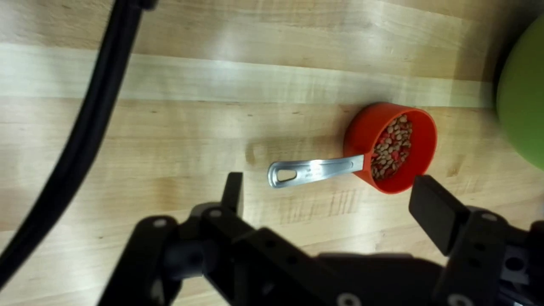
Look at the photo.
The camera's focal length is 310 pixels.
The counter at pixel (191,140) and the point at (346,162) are 4.3 inches apart.
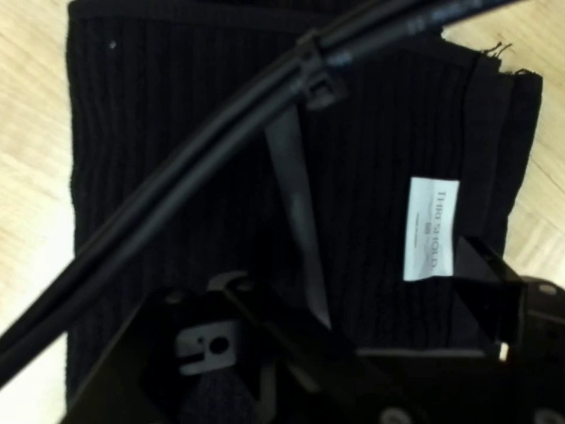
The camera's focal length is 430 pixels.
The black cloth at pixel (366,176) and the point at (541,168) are 4.2 inches apart.
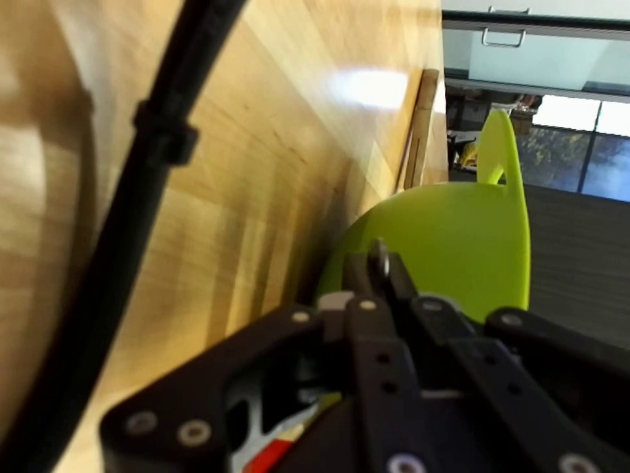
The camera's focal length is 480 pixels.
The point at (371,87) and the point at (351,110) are 1.4 inches apart.
